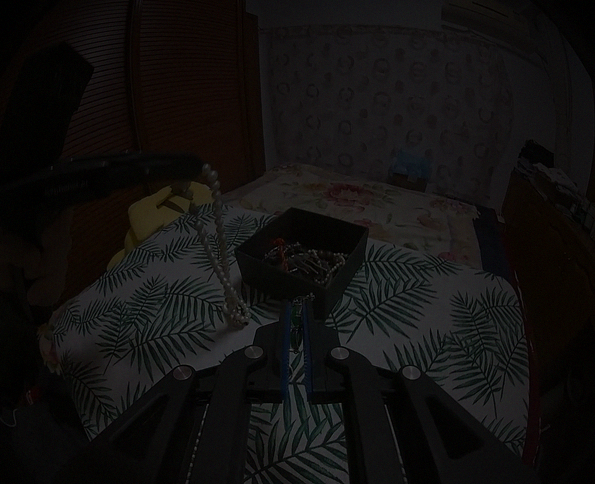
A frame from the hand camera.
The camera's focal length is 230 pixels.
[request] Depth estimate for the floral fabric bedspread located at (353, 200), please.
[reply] About 1145 millimetres.
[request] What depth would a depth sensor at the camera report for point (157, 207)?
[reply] Estimated at 680 millimetres.
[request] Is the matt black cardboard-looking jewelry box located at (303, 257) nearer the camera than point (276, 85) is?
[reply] Yes
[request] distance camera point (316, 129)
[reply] Depth: 1988 millimetres.
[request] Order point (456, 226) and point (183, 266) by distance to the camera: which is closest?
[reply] Point (183, 266), by the look of it.
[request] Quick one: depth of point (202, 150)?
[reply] I'd say 1040 millimetres.
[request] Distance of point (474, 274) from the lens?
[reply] It's about 283 millimetres away.
